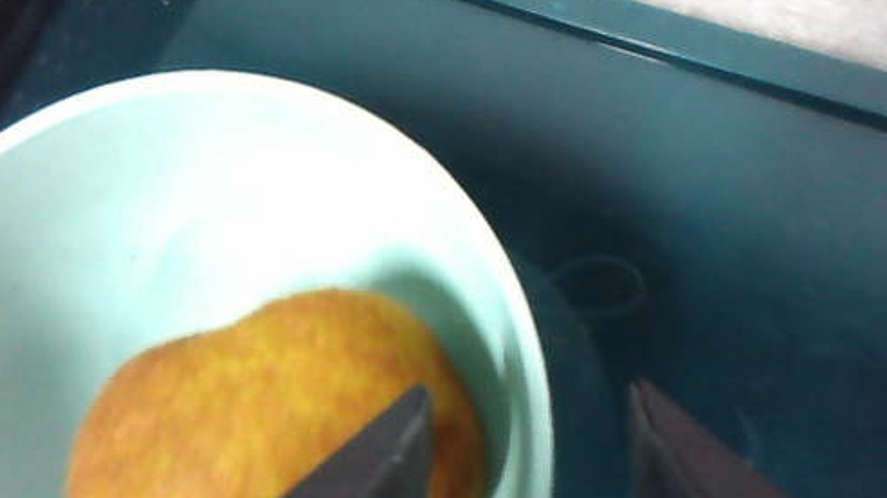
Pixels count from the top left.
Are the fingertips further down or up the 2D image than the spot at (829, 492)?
Up.
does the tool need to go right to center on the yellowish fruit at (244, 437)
No.
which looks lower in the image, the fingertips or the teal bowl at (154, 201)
The fingertips.
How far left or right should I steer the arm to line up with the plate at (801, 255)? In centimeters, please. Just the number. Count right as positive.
5.5
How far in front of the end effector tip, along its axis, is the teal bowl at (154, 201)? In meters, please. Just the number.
0.048
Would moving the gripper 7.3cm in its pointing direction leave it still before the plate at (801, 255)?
No.
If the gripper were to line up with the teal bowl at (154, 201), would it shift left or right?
left
